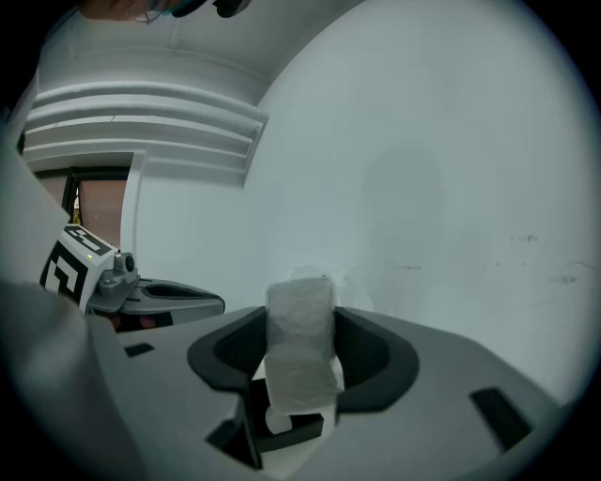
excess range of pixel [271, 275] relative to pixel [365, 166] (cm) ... 40.5
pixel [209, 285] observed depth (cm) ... 103.1
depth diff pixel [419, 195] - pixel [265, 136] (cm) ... -65.2
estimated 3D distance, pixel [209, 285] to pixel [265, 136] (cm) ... 125.9
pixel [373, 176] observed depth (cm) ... 34.4
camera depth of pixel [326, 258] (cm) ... 47.7
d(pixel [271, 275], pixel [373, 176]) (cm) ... 66.9
